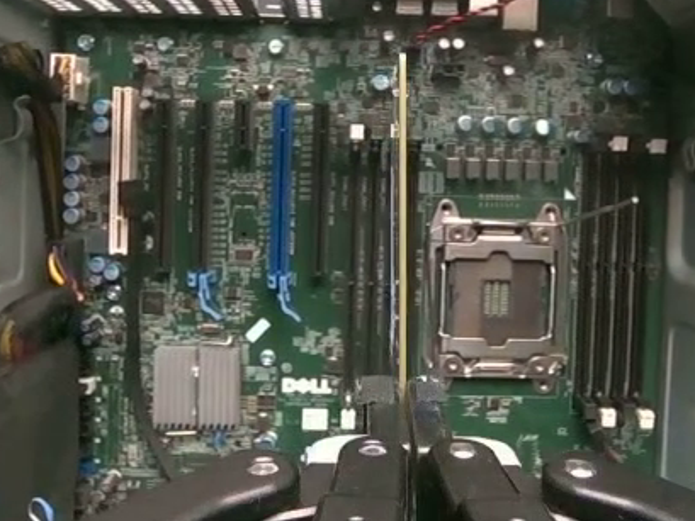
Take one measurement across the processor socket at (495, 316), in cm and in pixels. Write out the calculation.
True size ≈ 8.3 cm
Edge pixels: (495, 378), (497, 222)
Size in the image = sqrt((497 - 495)^2 + (378 - 222)^2) = 156 px
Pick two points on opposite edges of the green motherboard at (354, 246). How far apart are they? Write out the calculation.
True size ≈ 30.9 cm
Edge pixels: (85, 266), (663, 225)
Size in the image = sqrt((663 - 85)^2 + (266 - 225)^2) = 579 px
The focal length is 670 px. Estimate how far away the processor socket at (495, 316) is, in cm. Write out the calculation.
Depth = focal length * true size / size in the image = 670 * 8.3 / 156 = 35.6 cm
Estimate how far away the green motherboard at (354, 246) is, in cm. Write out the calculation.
Depth = focal length * true size / size in the image = 670 * 30.9 / 579 = 35.8 cm
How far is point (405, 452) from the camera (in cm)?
11.5
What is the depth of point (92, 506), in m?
0.35
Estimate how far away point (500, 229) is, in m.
0.35
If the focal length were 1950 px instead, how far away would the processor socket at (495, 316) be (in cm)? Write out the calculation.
Depth = focal length * true size / size in the image = 1950 * 8.3 / 156 = 103.8 cm
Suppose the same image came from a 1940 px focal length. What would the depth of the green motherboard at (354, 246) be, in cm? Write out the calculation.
Depth = focal length * true size / size in the image = 1940 * 30.9 / 579 = 103.5 cm
